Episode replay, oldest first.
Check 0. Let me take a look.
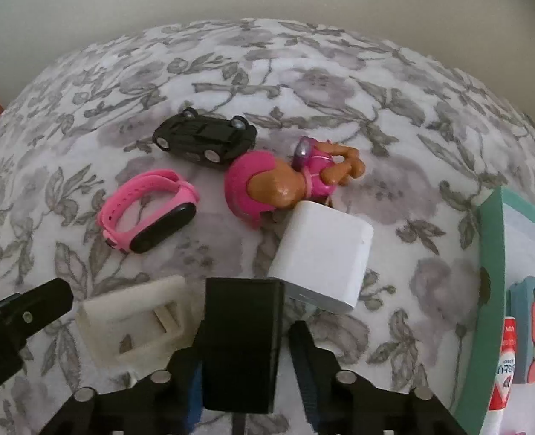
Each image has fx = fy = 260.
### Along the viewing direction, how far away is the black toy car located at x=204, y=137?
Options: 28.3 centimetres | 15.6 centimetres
15.6 centimetres

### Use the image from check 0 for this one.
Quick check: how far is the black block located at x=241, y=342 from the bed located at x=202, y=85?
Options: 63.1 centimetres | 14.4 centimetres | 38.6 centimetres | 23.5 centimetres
23.5 centimetres

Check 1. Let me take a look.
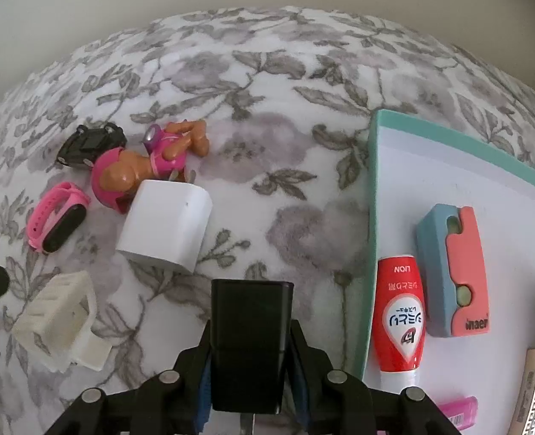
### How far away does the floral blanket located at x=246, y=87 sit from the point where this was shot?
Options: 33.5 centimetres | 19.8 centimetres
19.8 centimetres

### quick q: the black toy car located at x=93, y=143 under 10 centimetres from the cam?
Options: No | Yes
No

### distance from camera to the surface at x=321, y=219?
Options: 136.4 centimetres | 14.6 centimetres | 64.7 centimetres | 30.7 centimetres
14.6 centimetres

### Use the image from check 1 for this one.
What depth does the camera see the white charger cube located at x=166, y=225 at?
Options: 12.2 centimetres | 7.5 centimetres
12.2 centimetres

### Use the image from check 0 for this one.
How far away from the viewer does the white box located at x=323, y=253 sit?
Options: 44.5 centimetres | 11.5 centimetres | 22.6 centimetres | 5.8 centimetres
11.5 centimetres

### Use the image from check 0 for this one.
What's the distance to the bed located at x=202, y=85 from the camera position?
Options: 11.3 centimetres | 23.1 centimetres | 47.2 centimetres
23.1 centimetres

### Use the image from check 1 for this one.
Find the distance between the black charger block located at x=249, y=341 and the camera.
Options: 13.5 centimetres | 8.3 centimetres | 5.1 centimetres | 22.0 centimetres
8.3 centimetres

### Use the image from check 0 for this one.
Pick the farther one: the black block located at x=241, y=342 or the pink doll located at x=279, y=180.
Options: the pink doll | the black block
the pink doll

